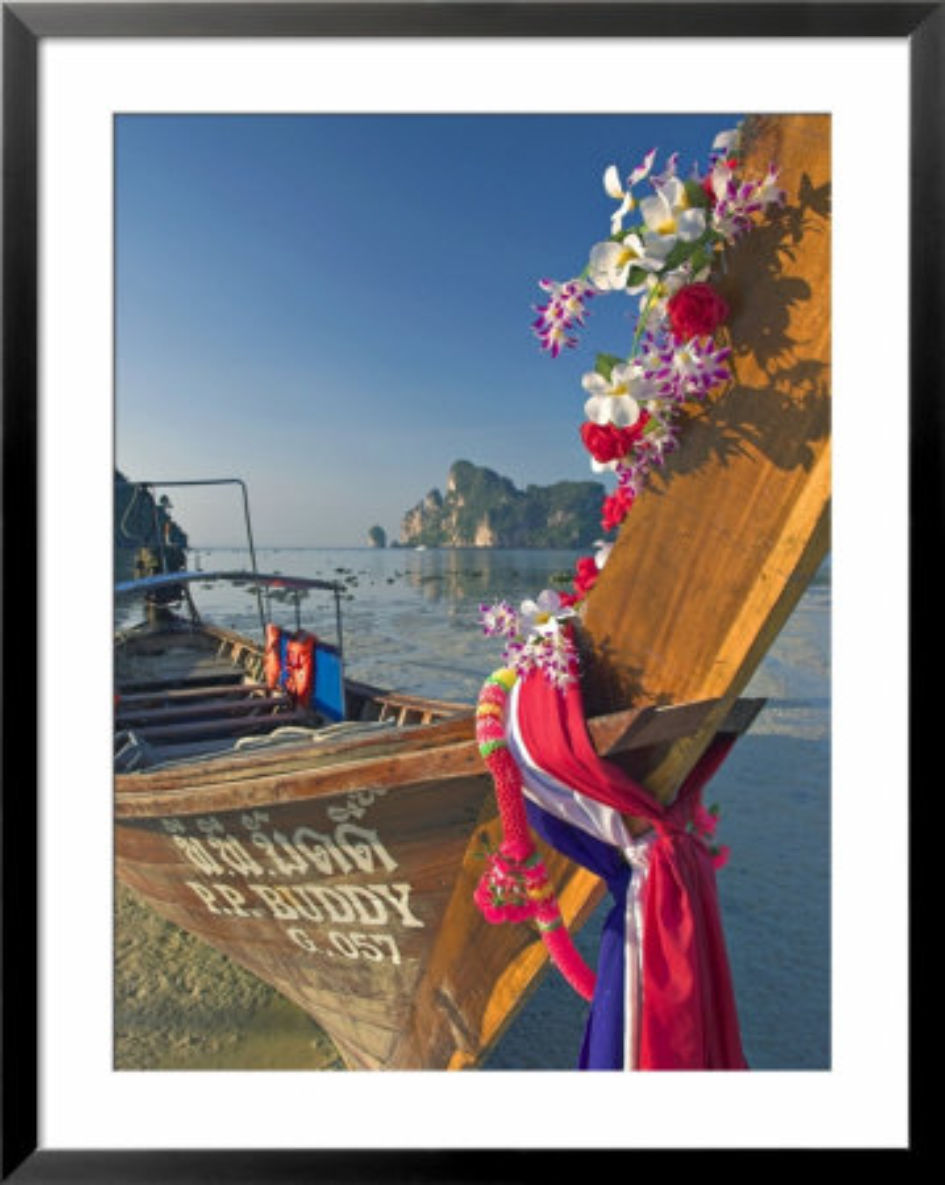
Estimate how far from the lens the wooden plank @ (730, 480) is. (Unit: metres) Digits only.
1.15
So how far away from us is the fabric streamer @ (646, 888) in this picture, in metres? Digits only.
1.29
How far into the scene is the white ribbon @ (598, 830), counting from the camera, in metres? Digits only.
1.29
